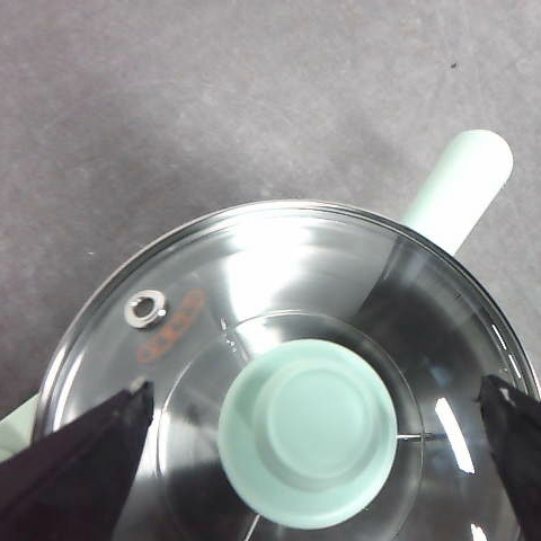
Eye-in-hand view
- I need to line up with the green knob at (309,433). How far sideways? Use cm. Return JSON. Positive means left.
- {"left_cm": 0.3}
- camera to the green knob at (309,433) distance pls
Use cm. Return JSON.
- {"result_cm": 12.0}
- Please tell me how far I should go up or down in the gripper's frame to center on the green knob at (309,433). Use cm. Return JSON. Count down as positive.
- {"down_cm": 0.7}
